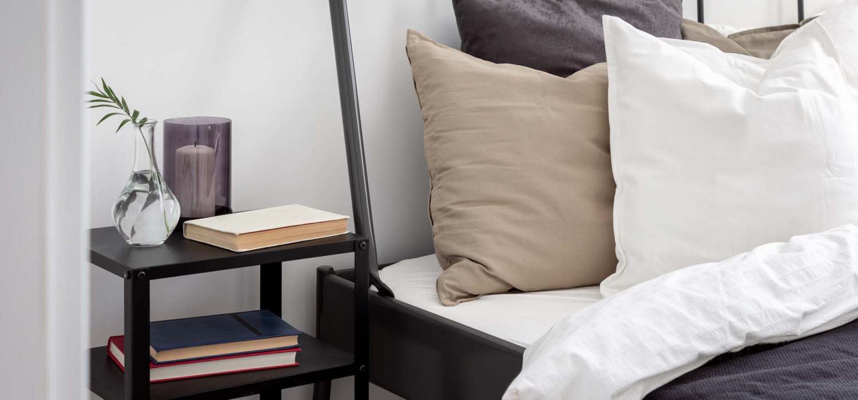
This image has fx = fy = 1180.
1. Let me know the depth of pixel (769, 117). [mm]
Depth: 1698 mm.
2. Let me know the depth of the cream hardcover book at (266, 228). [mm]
Depth: 1535 mm.
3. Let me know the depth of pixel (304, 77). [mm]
Depth: 1921 mm.
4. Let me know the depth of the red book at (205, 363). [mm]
Depth: 1530 mm.
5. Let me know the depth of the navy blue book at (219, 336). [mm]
Depth: 1568 mm.
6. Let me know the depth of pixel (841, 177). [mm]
Depth: 1700 mm.
